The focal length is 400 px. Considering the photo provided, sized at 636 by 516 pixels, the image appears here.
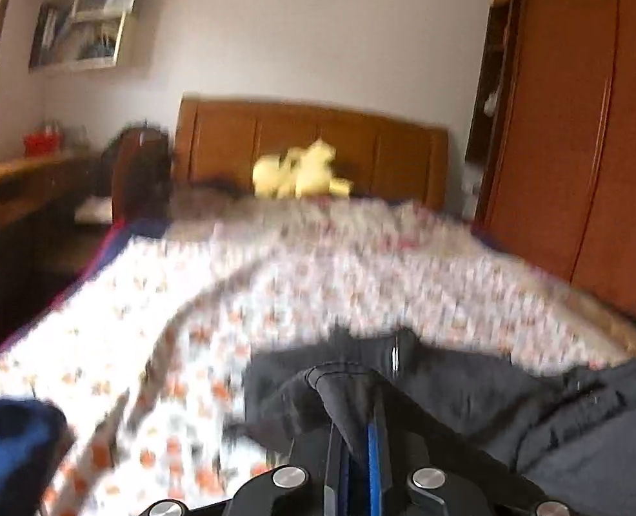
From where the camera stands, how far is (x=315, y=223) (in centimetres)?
167.9

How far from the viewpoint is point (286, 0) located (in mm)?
1887

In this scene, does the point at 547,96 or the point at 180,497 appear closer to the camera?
the point at 180,497

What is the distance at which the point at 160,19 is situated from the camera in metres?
1.812

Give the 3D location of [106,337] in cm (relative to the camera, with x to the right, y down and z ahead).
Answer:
(-39.6, 13.5, 65.2)

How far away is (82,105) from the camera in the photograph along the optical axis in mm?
1883

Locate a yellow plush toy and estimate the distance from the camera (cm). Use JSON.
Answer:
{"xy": [299, 176], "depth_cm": 188.6}

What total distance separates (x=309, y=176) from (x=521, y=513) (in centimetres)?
188.4

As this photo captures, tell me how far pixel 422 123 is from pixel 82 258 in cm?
187.9

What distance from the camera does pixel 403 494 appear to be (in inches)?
2.71

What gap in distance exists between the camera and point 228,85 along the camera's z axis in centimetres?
199.7

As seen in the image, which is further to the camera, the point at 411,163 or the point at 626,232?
the point at 411,163

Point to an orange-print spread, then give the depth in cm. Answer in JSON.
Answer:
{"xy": [299, 285], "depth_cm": 99.9}

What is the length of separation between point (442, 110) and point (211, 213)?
1468 mm

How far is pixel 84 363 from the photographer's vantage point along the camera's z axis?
0.564m

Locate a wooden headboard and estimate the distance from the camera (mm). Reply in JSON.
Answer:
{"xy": [286, 126], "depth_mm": 2019}

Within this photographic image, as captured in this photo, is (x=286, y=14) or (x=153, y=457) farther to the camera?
(x=286, y=14)

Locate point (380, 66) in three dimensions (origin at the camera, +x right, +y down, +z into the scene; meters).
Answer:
(0.325, -1.103, 2.062)

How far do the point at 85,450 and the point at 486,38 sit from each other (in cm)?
265.4

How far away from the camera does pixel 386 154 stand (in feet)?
6.939
